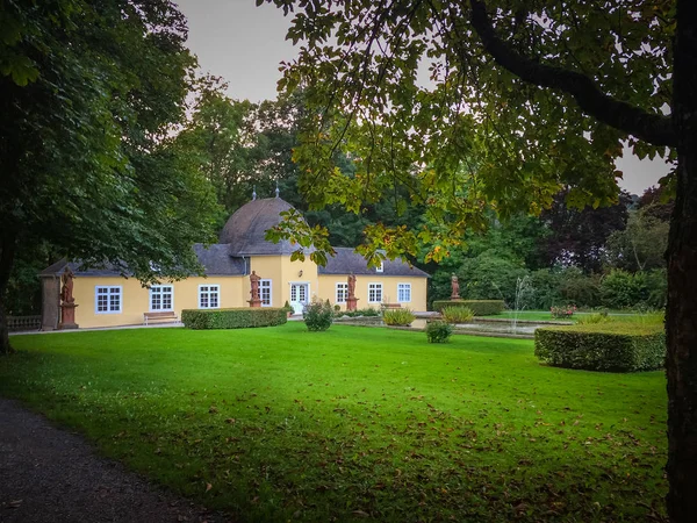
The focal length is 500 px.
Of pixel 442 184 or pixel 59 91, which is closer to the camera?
pixel 442 184

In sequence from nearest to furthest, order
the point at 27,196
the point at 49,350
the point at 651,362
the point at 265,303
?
the point at 27,196
the point at 651,362
the point at 49,350
the point at 265,303

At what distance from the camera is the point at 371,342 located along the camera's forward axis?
17.1 metres

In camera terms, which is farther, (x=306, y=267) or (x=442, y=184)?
(x=306, y=267)

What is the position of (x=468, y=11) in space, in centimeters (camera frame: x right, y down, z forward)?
(133, -278, 558)

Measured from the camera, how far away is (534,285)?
115 feet

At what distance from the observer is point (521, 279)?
35.8 meters

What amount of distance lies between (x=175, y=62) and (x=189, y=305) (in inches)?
716

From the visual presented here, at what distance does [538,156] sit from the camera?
5074 millimetres

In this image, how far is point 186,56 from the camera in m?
16.0

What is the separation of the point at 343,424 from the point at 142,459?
2.53m

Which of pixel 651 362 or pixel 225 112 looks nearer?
pixel 651 362

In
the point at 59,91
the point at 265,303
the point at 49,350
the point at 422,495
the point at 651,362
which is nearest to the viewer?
the point at 422,495

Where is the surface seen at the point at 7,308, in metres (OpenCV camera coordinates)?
(-18.96, 2.62, 27.97)

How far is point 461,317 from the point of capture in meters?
24.4

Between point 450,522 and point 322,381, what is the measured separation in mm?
6093

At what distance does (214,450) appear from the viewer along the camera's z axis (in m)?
5.63

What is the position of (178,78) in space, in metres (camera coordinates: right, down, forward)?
(-4.98, -5.35, 14.72)

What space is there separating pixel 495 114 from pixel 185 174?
38.6 feet

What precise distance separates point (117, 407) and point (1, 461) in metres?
2.21

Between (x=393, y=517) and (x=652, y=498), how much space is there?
2.37 metres

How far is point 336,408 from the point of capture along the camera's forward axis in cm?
766

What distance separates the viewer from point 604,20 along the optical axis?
174 inches
